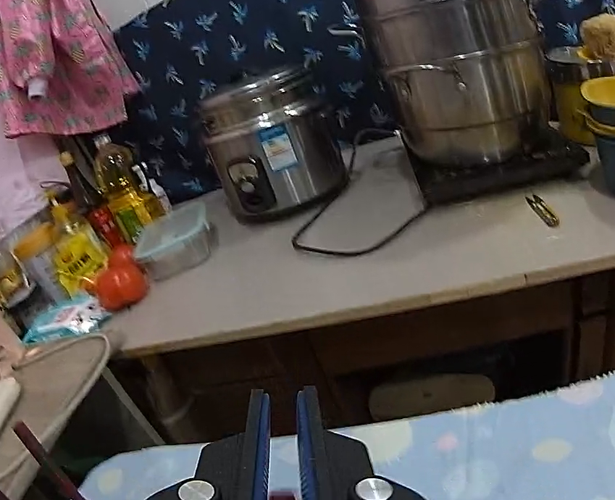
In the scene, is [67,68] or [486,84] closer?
[486,84]

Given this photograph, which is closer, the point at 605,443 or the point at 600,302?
the point at 605,443

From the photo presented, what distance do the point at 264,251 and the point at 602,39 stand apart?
71.4 cm

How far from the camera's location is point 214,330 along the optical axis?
59.0 cm

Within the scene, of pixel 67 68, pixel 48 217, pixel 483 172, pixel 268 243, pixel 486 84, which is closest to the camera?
pixel 486 84

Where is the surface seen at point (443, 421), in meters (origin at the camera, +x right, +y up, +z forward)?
(0.127, -0.154, 0.378)

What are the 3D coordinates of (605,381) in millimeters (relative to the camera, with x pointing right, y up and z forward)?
(281, -114, 340)

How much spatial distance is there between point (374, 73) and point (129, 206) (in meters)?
0.624

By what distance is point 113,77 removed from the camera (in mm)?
949

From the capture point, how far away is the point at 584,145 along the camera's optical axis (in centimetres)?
69.9

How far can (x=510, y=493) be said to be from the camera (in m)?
0.268

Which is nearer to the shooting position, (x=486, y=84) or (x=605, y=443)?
(x=605, y=443)

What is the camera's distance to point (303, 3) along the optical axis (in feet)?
2.893

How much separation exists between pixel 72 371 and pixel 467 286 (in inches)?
21.06

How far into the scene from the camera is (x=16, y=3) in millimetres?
752

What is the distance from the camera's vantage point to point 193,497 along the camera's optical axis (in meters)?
0.069

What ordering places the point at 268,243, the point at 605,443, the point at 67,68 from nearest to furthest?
the point at 605,443 → the point at 268,243 → the point at 67,68

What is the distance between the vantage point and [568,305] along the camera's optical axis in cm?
61.3

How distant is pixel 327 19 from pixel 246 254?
55.3 cm

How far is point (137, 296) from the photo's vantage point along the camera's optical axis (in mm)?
745

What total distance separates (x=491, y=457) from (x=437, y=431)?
0.066 m

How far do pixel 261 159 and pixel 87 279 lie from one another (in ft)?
1.321

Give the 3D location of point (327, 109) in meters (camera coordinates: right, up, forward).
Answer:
(0.038, 0.264, 0.819)
